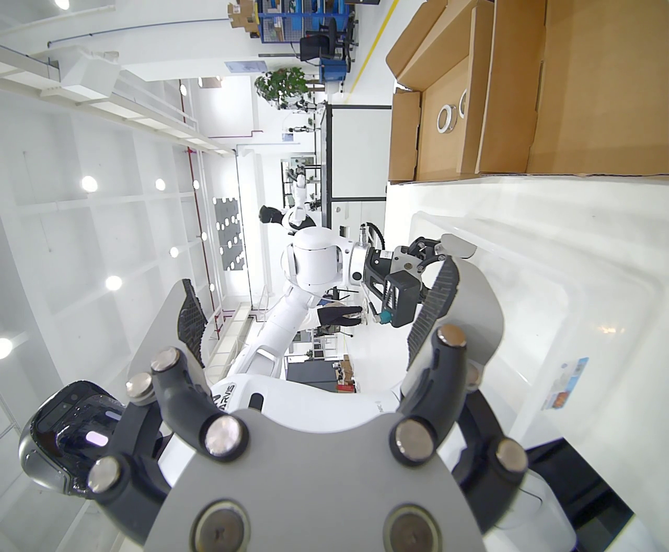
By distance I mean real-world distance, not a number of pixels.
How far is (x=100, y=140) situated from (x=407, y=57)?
5.091 m

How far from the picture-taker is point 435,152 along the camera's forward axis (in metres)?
0.528

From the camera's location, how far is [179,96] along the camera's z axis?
17.373 feet

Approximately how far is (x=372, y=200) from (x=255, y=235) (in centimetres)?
593.3

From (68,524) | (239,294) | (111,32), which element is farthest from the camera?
(239,294)

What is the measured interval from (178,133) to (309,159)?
108.00 inches

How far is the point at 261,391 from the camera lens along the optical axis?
47.1 cm

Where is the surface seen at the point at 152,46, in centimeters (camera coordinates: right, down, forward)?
(-227.9, -306.4, 321.7)

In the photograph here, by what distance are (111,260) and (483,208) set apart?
5.182 m

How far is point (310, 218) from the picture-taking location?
225.0cm

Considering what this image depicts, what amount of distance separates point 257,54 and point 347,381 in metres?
5.253

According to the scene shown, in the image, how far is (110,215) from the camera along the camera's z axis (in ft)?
13.187

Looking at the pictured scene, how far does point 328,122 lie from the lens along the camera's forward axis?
939 mm

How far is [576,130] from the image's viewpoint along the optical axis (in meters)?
0.229

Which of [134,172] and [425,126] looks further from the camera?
[134,172]

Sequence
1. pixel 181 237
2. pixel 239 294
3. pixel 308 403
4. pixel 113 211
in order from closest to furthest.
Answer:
pixel 308 403
pixel 113 211
pixel 181 237
pixel 239 294

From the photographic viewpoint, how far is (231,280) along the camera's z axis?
714.0 centimetres

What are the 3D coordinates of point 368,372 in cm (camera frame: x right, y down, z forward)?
(70.6, 154.7, 372.5)

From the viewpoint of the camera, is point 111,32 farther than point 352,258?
Yes

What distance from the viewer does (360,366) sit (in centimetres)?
418.7

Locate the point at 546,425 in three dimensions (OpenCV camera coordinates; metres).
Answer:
(0.243, 0.166, 0.246)

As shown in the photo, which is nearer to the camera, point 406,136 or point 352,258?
point 352,258

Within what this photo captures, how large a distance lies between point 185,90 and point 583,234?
718.3 centimetres
